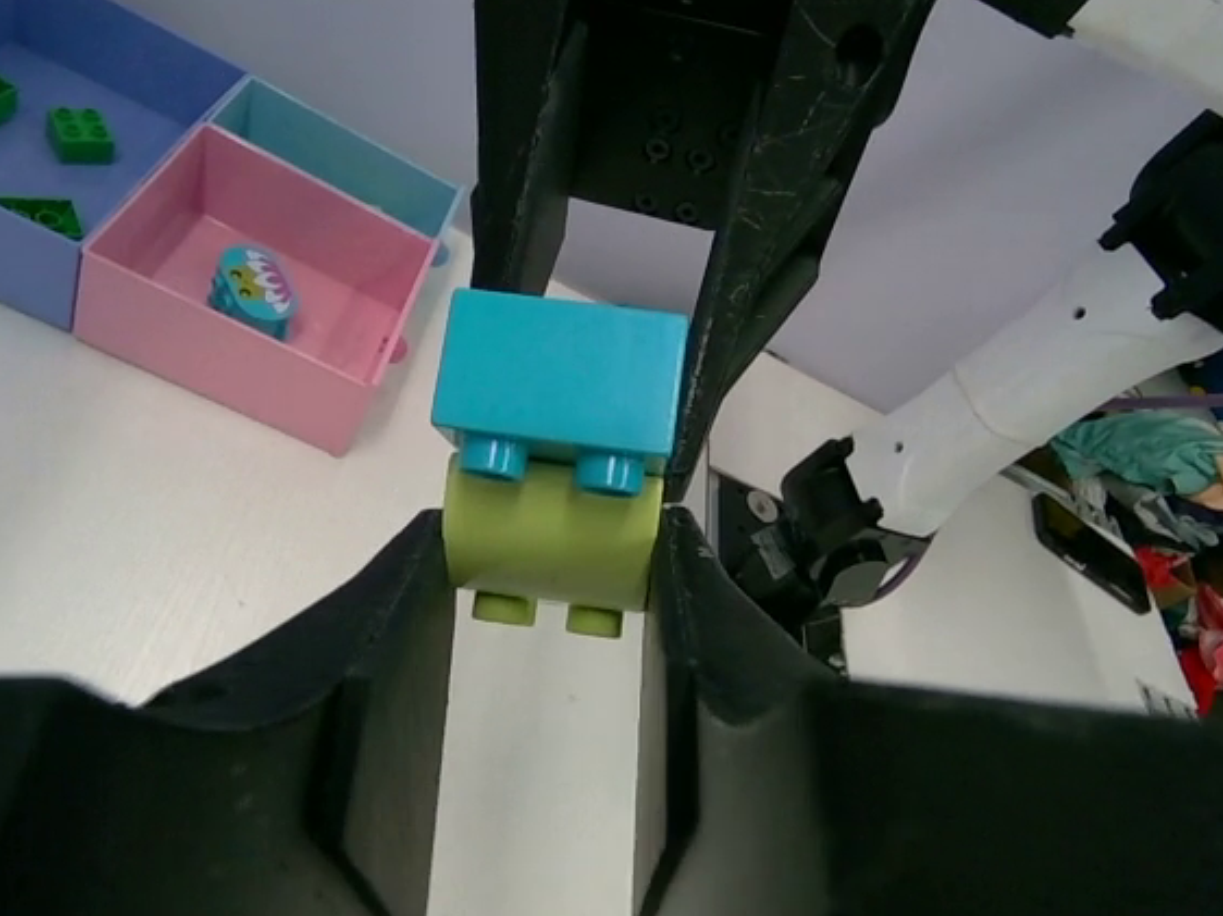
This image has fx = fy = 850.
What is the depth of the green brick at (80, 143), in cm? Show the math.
True size ≈ 3.5 cm
Edge pixels: (79, 163), (82, 110)
Size in pixels = √((82 − 79)² + (163 − 110)²) = 53 px
Depth = focal length × true size / size in pixels = 850 × 3.5 / 53 = 56.1 cm
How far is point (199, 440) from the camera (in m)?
0.48
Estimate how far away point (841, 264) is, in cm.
76.0
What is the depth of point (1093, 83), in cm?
62.8
